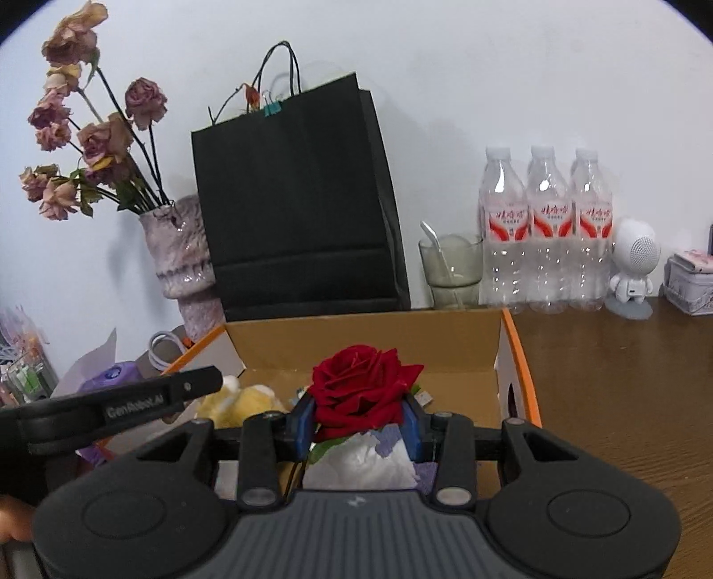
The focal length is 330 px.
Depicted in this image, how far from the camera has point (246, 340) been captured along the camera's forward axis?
39.6 cm

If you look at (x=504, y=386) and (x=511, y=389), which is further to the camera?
(x=504, y=386)

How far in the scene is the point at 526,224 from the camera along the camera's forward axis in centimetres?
36.9

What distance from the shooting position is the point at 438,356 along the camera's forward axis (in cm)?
33.7

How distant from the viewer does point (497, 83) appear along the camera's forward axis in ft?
1.08

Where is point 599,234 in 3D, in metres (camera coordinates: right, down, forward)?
(0.314, -0.113, 0.337)

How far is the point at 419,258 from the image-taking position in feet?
1.56

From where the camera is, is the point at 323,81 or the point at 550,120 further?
the point at 323,81

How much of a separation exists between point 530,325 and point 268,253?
0.35m

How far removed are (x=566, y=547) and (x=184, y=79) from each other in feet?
2.28

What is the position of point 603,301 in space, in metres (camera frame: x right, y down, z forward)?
(0.359, -0.029, 0.388)

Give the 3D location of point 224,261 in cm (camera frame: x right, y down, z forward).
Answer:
(-18.5, -8.3, 42.8)

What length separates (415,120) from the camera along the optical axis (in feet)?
1.27

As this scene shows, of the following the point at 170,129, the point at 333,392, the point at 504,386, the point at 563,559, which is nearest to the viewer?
the point at 563,559

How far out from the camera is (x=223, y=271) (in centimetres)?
43.4

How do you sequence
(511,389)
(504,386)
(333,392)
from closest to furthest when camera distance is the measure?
(333,392) < (511,389) < (504,386)

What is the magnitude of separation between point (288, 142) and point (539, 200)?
31.4 centimetres

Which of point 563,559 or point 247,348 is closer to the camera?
point 563,559

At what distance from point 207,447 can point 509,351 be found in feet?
0.80

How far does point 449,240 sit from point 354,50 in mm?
316

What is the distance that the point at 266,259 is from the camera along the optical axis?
1.365 feet

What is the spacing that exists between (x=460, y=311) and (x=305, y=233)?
0.20 metres

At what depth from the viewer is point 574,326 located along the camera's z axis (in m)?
0.37
